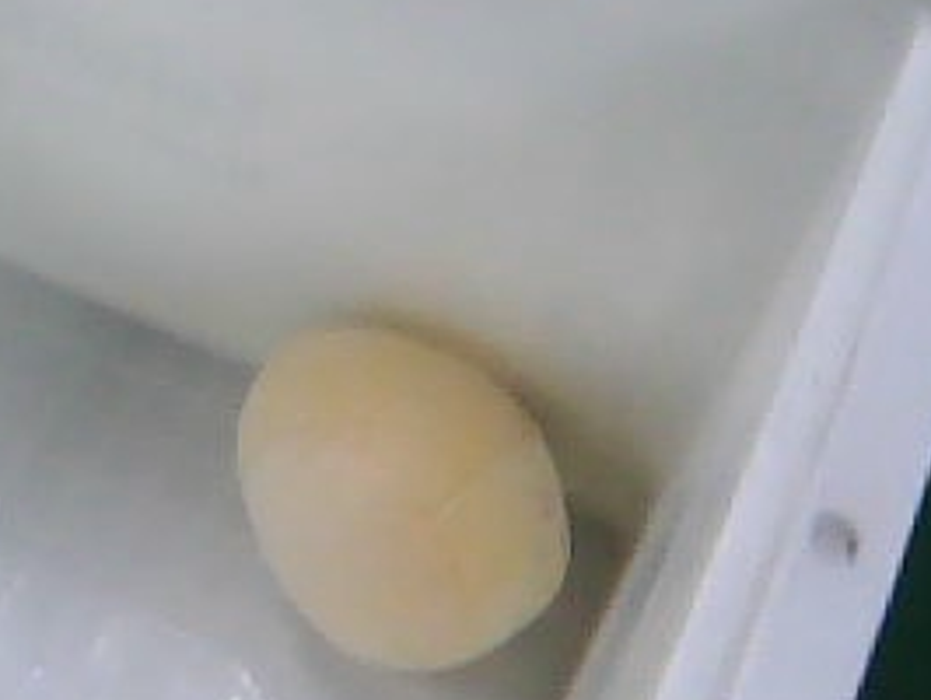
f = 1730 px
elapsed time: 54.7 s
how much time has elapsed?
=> 54.7 s
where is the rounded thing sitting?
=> inside a white container, against its side
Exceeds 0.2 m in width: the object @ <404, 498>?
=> No.
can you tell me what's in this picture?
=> a blurry close-up of a smooth, pale yellowish rounded object resting in a white container, with a pale rim on the right that has a small dark spot on it.
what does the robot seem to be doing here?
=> probably picking from or placing into a container
